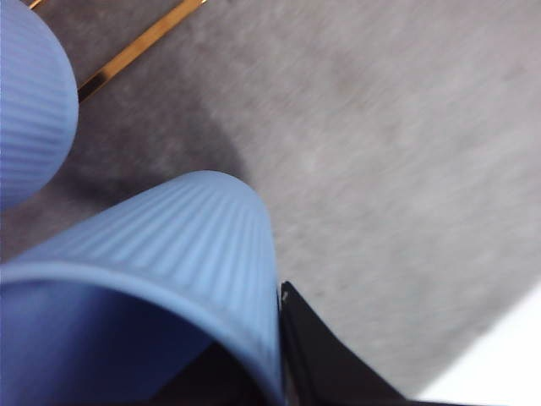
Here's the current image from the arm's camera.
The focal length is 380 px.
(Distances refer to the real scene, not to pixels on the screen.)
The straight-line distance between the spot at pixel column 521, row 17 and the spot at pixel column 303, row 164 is 15.2cm.
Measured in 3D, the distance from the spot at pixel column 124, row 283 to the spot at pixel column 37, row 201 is 15.1cm.
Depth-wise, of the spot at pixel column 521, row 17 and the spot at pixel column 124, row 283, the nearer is the spot at pixel column 124, row 283.
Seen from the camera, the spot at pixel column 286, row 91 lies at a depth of 19.9cm.
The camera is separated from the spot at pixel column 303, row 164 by 20.8cm.
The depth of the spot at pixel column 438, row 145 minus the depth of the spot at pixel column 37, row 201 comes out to 3.5cm.
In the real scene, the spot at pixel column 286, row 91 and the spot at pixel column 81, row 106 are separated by 9.9cm, point to point.
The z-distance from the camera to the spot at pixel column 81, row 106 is 18.2cm.
